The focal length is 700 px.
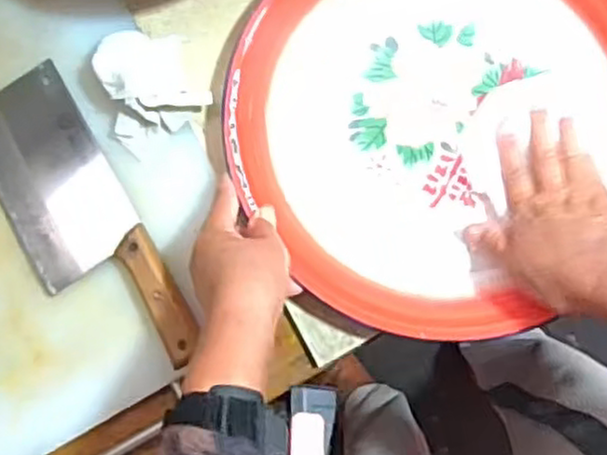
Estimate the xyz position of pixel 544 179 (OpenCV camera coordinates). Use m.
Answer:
(0.185, -0.039, 0.543)

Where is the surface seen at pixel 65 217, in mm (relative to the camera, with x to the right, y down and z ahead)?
(-206, -11, 610)

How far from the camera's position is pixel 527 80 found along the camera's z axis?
0.573 m

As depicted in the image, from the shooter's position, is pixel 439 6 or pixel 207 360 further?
pixel 439 6

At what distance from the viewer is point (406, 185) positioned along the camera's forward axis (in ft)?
1.910

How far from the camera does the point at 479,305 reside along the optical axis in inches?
21.80

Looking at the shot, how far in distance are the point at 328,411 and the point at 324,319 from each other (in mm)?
143

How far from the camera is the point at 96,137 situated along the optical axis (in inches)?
24.09

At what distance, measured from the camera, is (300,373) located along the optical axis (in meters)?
0.600

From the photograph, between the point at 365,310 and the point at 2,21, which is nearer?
the point at 365,310

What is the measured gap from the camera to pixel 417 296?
1.845ft

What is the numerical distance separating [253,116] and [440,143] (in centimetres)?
15.7

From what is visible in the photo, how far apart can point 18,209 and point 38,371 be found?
139 millimetres

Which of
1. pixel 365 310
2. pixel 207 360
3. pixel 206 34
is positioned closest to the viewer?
pixel 207 360

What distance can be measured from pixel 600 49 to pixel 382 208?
22.2 centimetres

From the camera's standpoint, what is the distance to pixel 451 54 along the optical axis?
58.3 centimetres

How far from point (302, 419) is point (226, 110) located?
0.252 m

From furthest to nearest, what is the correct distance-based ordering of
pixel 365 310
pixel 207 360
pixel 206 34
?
pixel 206 34 → pixel 365 310 → pixel 207 360

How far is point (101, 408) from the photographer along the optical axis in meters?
0.619

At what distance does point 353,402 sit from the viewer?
1250mm

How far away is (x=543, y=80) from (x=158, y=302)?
14.29 inches

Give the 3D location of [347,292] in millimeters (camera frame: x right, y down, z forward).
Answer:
(34, 47, 560)

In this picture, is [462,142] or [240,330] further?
[462,142]
